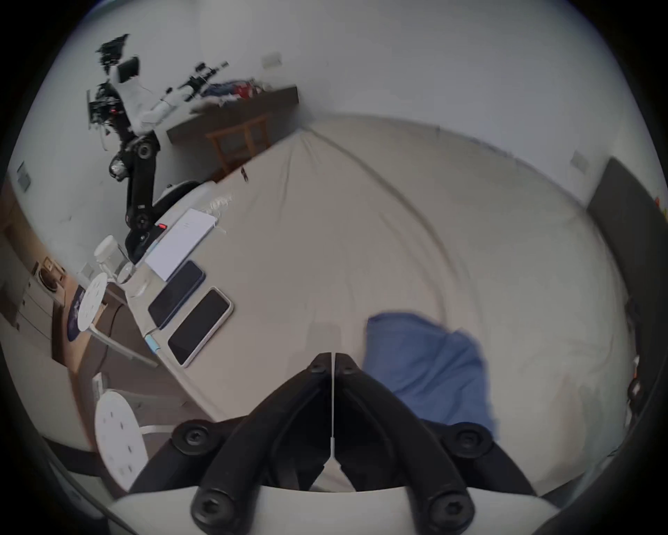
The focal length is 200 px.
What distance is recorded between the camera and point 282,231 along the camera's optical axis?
1.391ft

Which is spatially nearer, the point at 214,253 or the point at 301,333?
the point at 301,333

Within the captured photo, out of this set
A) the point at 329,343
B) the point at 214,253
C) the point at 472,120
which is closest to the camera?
the point at 329,343

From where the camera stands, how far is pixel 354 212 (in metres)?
0.450

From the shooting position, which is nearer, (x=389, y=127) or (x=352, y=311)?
(x=352, y=311)

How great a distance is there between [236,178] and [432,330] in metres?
0.729

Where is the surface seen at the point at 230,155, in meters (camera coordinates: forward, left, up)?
(1.151, 0.743, 0.814)

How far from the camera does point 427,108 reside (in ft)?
2.740

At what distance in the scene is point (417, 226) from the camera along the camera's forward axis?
0.415 meters

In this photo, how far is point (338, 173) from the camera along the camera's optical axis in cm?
56.1

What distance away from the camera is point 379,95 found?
2.937ft

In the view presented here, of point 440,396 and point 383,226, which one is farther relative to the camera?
point 383,226

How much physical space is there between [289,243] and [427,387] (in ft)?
1.157

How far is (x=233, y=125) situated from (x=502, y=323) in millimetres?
1379

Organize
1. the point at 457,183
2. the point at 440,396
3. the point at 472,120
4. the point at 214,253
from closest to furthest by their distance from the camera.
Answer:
the point at 440,396 < the point at 214,253 < the point at 457,183 < the point at 472,120

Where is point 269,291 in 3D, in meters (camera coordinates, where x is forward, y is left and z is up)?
(0.338, 0.115, -0.041)

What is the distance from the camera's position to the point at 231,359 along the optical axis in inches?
10.47

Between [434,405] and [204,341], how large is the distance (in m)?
0.365

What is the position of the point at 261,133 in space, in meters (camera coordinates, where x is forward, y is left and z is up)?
(1.160, 0.528, 0.980)

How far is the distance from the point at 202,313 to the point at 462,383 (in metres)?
0.439

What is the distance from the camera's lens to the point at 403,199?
0.475 meters

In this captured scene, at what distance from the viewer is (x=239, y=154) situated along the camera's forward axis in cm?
114.2

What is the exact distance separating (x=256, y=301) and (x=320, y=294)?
0.369ft
